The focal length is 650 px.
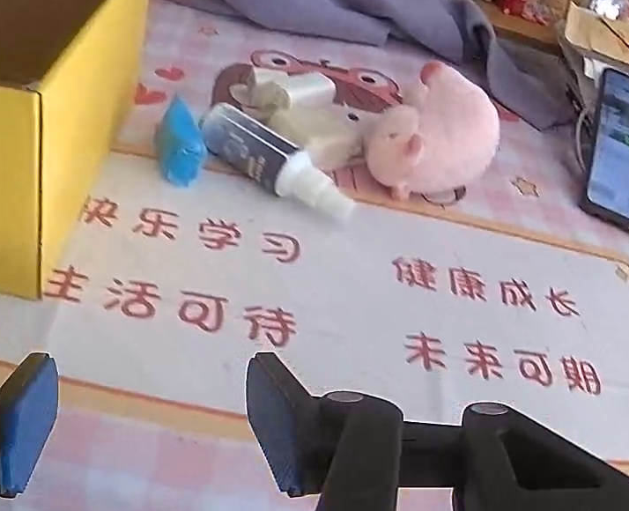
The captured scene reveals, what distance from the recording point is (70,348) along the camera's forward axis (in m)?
0.29

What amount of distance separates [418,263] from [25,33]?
31.9 cm

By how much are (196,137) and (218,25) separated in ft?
0.91

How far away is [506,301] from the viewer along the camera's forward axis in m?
0.41

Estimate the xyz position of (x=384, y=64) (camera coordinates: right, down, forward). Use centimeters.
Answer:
(7.7, -19.1, 65.1)

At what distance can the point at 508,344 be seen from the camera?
0.39 meters

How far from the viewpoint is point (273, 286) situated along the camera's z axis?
366mm

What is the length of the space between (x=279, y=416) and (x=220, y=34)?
22.13 inches

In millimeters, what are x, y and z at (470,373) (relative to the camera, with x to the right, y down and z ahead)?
(90, 65, 360)

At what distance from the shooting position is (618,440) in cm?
35.1

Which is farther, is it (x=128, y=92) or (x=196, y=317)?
(x=128, y=92)

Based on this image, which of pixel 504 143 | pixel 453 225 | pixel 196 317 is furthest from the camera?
pixel 504 143

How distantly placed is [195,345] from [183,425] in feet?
0.16

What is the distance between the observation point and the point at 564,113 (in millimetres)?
683

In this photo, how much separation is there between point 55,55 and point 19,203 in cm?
21.6

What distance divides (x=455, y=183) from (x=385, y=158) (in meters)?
0.06

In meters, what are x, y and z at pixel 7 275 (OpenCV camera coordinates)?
(-0.149, 0.011, 0.297)

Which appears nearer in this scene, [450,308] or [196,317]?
[196,317]

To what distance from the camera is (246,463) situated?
0.28 meters

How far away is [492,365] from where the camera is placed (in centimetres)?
36.8

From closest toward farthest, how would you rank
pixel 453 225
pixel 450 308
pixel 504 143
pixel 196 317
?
pixel 196 317
pixel 450 308
pixel 453 225
pixel 504 143

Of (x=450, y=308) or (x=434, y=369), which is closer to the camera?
(x=434, y=369)

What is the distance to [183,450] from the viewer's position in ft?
0.90
